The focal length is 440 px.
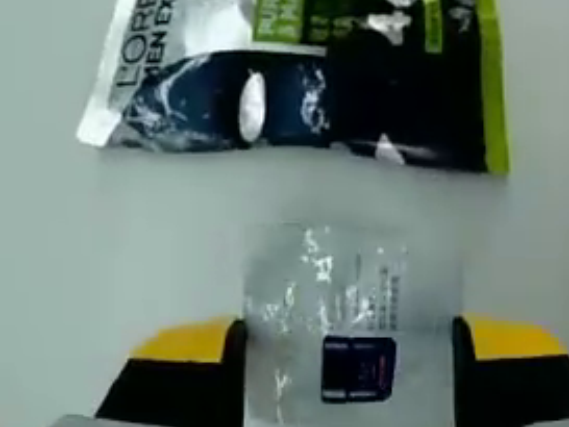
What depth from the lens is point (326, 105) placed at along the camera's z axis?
0.489ft

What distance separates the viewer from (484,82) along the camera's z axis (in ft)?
0.483

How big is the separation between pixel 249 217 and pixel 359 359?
61 millimetres

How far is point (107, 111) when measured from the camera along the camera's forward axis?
0.157 meters

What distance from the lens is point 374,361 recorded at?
12.4 centimetres

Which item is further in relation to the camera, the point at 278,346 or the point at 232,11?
the point at 232,11

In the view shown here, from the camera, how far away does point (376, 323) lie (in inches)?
4.91

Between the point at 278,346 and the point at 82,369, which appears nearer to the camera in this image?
the point at 278,346

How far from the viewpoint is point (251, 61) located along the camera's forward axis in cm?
15.2

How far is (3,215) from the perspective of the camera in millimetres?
162

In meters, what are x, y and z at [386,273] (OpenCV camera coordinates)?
(0.030, 0.018, 0.128)

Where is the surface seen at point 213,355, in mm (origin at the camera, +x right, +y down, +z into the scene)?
(-16, 32, 96)

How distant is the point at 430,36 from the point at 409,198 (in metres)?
0.062

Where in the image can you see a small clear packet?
[332, 340]

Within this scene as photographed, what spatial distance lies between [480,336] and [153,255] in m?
0.111

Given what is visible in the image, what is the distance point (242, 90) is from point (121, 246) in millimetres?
73

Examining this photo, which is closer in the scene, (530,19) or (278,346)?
(278,346)

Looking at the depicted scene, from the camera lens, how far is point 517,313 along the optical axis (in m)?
0.141
